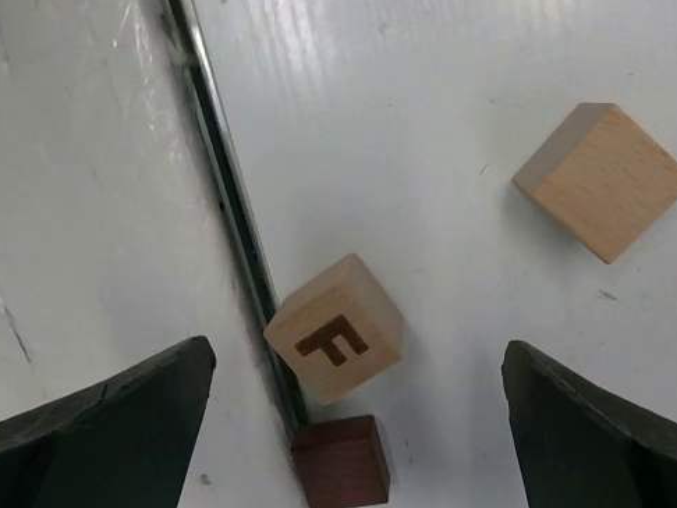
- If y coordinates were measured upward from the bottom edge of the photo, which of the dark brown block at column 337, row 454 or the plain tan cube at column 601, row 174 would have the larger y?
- The plain tan cube
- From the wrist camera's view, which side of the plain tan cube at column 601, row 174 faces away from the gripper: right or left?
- Right
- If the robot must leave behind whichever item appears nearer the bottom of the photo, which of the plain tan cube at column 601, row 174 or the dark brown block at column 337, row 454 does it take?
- The plain tan cube
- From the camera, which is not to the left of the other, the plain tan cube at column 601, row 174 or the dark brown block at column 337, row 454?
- The plain tan cube
